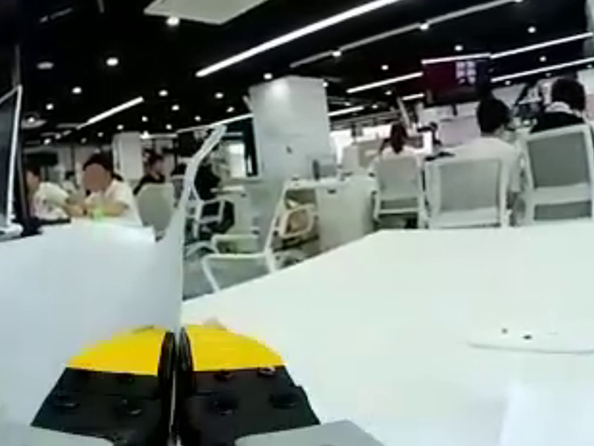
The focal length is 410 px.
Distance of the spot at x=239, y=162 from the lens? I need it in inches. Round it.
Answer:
approx. 217 in
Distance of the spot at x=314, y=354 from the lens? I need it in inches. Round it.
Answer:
approx. 18 in
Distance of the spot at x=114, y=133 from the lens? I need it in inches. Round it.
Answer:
approx. 223 in
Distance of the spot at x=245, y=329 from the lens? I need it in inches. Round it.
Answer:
approx. 21 in
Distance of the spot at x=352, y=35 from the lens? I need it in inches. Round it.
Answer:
approx. 196 in
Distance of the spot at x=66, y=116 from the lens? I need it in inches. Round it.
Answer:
approx. 196 in
